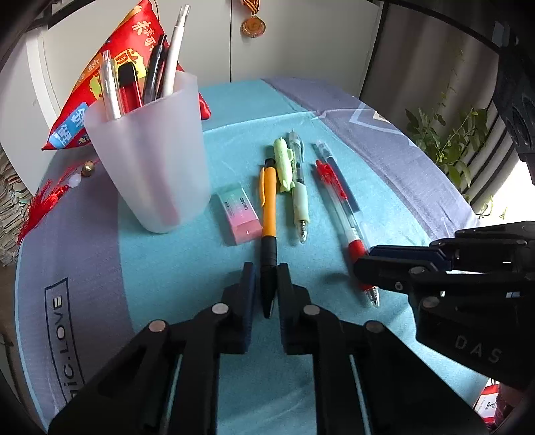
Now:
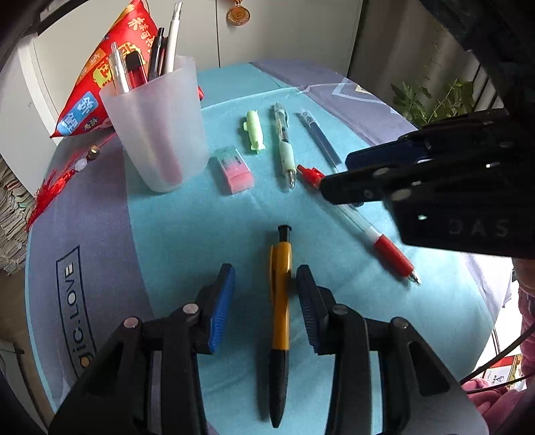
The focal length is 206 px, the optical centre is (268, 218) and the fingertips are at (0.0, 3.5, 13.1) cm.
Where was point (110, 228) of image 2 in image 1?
[99, 265]
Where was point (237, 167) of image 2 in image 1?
[243, 213]
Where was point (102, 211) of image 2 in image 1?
[92, 244]
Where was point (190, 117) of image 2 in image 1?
[190, 150]
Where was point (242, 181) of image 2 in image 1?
[247, 231]
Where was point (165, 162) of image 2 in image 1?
[159, 200]
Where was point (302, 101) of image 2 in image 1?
[318, 129]
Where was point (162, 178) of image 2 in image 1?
[156, 218]
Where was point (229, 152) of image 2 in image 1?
[234, 192]
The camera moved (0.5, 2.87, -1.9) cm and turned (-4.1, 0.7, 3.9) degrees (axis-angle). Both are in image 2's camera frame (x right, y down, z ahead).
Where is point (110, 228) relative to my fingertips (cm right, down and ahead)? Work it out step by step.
In image 1: (99, 265)
Lens distortion: too large to triangulate
Depth ≈ 13.6 cm
Right of the camera ≈ -13.5 cm
Down from the camera ≈ 0.8 cm
Offset = (right, down, depth) - fingertips = (-13.5, 0.8, 13.6) - (0.0, 3.5, 13.1) = (-13.5, -2.7, 0.5) cm
Between the fingers? no
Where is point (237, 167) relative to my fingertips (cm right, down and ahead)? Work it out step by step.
In image 1: (243, 213)
Lens distortion: small
With the camera's turn undone = (243, 213) rotated by (4.1, -0.7, -3.9) degrees = (240, 200)
Shift in y = 200 - 167 = 33 px
Pixels from centre = 200 - 218 = -18 px
Depth = (focal length * move down - pixels from centre * move ahead) / shift = (206 * 2.87 - (-18) * (-1.9)) / 33 = (591.22 - 34.2) / 33 = 557.02 / 33 = 16.9 cm
Right of the camera = (x - centre x) * depth / focal length = (237 - 268) * 16.9 / 206 = -2.5 cm
Down from the camera = (y - centre y) * depth / focal length = (167 - 218) * 16.9 / 206 = -4.2 cm
Offset = (right, down, depth) - fingertips = (-2.5, -4.2, 16.9) - (0.0, 3.5, 13.1) = (-2.5, -7.7, 3.8) cm
Between the fingers? no
